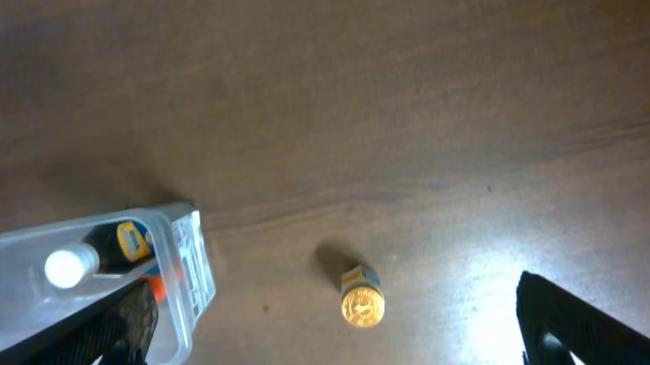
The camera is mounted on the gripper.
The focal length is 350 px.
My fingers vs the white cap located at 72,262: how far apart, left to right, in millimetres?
left by 187mm
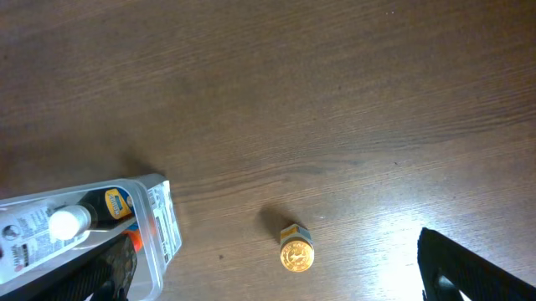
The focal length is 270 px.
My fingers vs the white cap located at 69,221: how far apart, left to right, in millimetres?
left by 188mm
